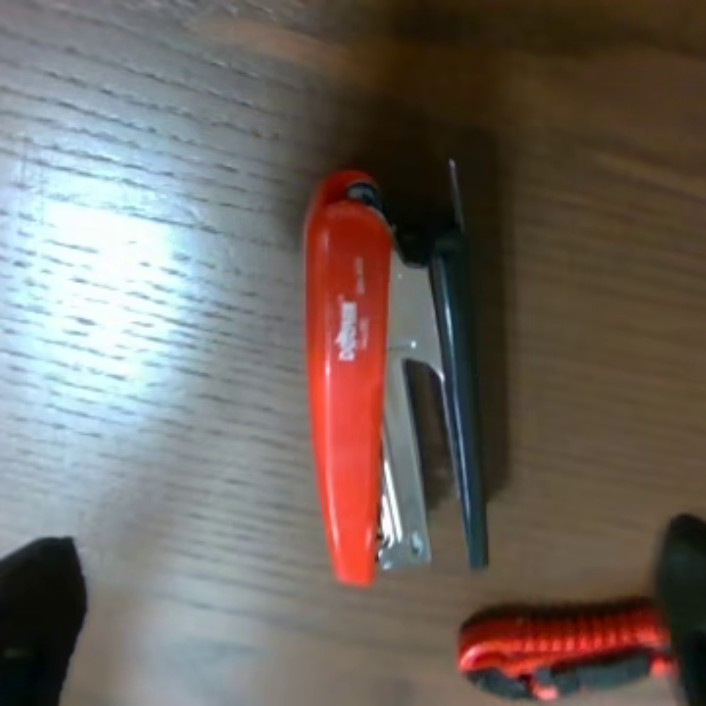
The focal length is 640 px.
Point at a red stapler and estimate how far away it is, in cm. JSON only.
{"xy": [385, 273], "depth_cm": 11.3}
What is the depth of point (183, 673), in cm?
22.3
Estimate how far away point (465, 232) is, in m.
0.13
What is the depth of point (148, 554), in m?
0.19
